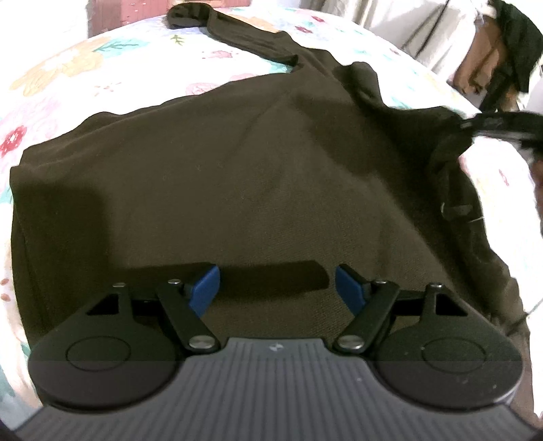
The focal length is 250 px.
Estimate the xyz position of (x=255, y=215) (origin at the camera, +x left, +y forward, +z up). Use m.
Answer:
(0.013, 0.164, 0.002)

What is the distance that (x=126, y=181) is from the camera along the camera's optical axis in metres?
0.154

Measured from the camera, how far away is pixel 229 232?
156 millimetres

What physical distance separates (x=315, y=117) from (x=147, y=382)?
24.4 cm

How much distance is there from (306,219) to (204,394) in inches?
5.47

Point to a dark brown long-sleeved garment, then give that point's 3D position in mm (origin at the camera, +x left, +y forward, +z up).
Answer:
(238, 176), at (26, 176, 29)

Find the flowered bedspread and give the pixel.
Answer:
[68,78]

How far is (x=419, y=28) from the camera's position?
761 mm

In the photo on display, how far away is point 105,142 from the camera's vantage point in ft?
0.525

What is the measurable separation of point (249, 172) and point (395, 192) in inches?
5.10

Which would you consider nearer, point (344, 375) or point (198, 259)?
point (344, 375)

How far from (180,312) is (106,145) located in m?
0.156

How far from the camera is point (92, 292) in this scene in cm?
11.7

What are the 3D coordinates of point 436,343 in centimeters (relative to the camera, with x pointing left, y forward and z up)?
(-4.5, 5.4, -3.5)

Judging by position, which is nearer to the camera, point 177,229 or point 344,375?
point 344,375

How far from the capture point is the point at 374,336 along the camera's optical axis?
65 millimetres

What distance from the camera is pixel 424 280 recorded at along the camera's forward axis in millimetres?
169

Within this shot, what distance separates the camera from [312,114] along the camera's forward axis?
23.5 cm

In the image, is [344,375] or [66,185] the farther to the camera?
[66,185]
